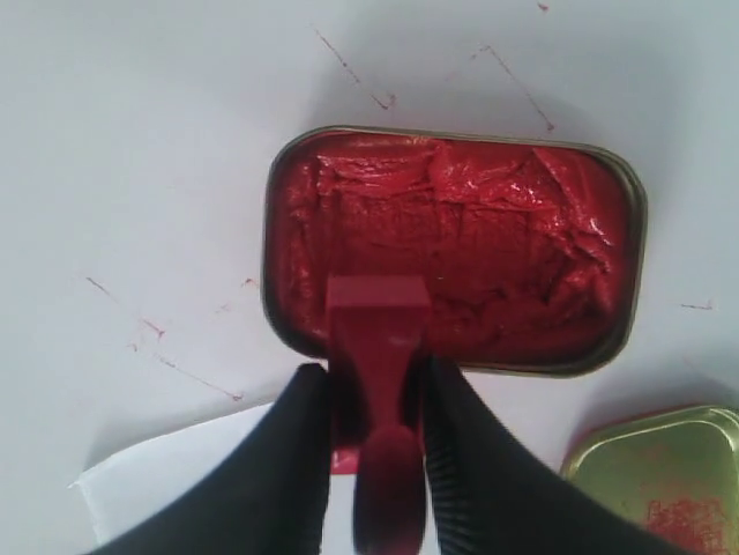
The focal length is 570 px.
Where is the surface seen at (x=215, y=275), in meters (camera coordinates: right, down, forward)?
(-0.061, 0.010, 0.227)

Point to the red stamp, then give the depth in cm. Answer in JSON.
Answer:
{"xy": [378, 335], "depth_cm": 11.1}

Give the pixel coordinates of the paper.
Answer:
[174, 487]

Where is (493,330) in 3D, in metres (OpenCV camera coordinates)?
(0.048, 0.030, 0.217)

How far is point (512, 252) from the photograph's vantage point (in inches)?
8.67

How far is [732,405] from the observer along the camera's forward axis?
22.8cm

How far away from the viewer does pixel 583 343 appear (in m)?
0.217

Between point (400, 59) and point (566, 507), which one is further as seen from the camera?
point (400, 59)

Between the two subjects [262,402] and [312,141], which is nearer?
[312,141]

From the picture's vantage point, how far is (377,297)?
0.114 m

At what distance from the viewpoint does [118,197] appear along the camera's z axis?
22.4 cm

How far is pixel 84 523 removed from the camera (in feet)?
0.792

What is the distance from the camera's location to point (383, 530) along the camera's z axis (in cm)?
10.2

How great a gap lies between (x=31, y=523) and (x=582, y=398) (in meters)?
0.235

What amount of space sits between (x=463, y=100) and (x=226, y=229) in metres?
0.106

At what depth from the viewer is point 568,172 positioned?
0.210m

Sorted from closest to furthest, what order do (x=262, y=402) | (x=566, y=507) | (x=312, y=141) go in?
(x=566, y=507) < (x=312, y=141) < (x=262, y=402)

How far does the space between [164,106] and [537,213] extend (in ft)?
0.489

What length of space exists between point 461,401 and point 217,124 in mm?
165
